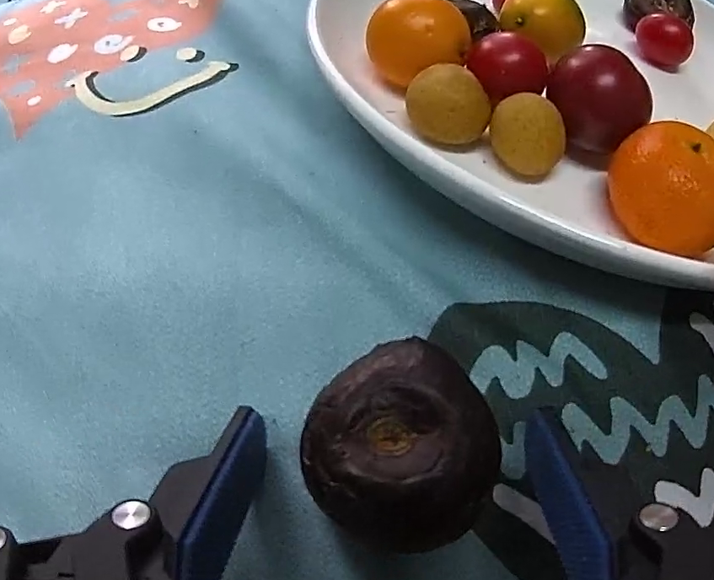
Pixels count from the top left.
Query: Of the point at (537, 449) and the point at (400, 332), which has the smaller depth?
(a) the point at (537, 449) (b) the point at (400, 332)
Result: a
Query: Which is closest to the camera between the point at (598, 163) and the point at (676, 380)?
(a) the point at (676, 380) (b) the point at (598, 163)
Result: a
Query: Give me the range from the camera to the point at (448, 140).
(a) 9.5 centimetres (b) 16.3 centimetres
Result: b
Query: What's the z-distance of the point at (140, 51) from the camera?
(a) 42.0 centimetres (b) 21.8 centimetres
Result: b
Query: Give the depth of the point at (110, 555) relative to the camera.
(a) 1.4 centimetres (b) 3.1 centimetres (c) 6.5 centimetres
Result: c
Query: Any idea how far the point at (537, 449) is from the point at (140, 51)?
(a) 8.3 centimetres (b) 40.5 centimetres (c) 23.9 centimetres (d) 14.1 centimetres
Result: c
